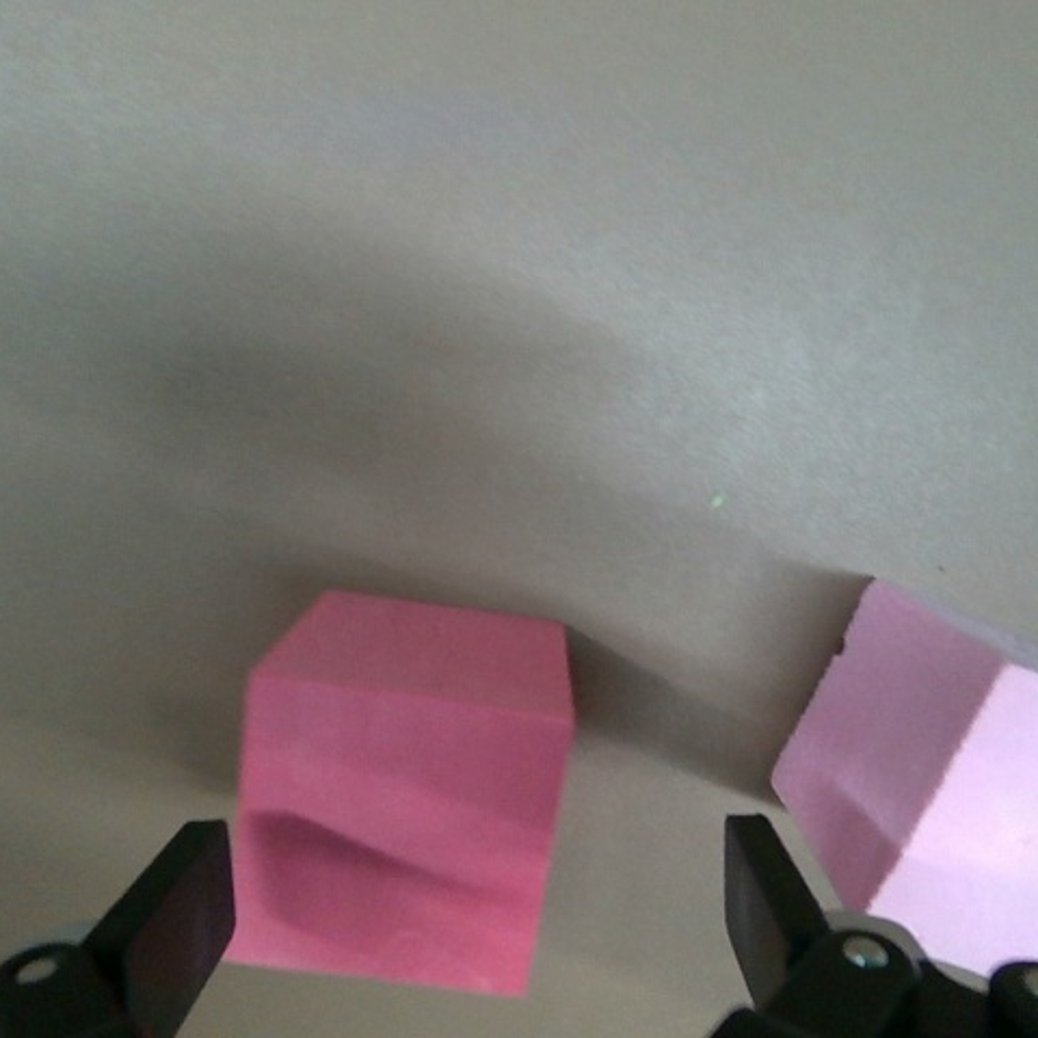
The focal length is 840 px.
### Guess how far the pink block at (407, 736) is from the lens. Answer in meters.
0.149 meters

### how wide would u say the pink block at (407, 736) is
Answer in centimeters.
5.7 centimeters

